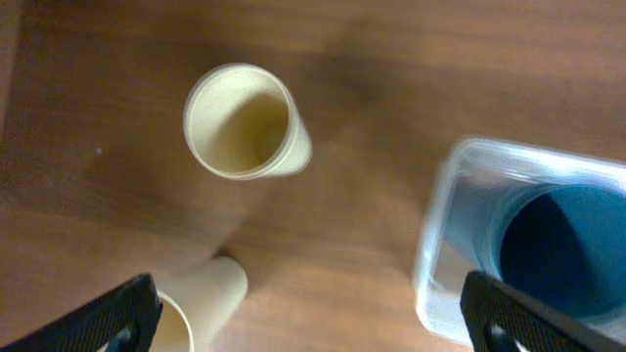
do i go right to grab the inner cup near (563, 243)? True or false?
true
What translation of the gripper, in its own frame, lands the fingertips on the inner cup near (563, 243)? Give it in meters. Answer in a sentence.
Go 0.193m right, 0.081m down and 0.124m forward.
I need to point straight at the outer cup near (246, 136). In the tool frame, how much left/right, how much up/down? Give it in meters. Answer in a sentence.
It's 0.081m left and 0.053m down.
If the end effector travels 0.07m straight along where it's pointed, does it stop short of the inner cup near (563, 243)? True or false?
true
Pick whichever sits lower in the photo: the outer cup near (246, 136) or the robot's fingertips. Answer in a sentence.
The robot's fingertips are lower in the photo.
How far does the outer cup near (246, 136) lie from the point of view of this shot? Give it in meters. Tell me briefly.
About 0.383m.
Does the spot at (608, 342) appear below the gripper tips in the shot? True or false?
True.
